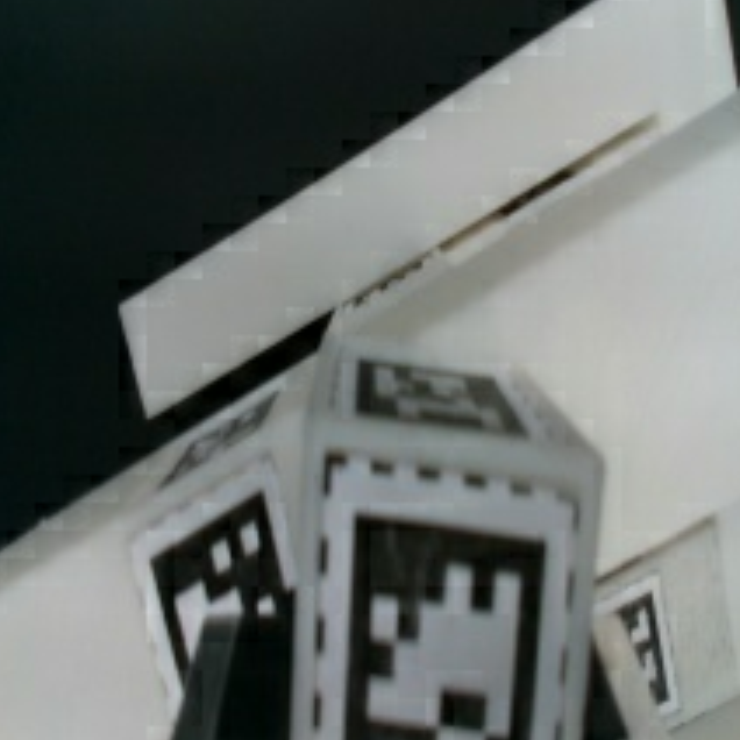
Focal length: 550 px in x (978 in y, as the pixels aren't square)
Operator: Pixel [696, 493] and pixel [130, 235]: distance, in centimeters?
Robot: 15.6 centimeters
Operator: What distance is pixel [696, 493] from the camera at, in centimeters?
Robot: 9.0 centimeters
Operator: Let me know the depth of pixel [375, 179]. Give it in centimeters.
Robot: 14.7 centimeters
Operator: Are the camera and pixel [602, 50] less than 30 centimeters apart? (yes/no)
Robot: Yes
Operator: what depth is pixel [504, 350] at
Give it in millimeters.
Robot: 90 millimeters
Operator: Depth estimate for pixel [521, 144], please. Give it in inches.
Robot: 5.6 inches
